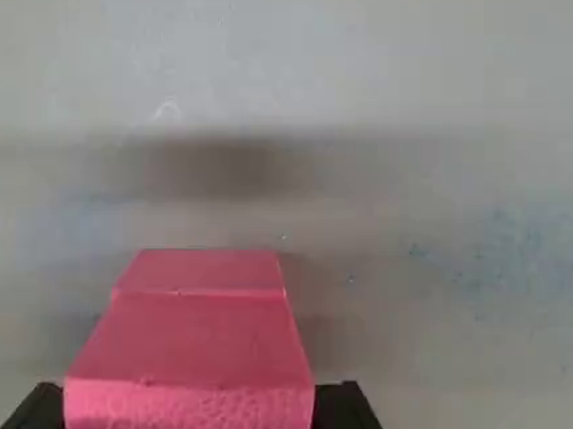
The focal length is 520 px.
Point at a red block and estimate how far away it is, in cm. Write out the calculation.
Pixel: (189, 395)
Endpoints: (65, 397), (313, 397)
Size in pixels = 313 − 65 = 248 px
Actual size ≈ 5.3 cm
Distance from the camera = focal length × actual size / size in pixels = 520 × 5.3 / 248 = 11.1 cm
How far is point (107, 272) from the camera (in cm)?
23.7
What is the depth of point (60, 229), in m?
0.233
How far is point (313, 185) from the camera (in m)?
0.229
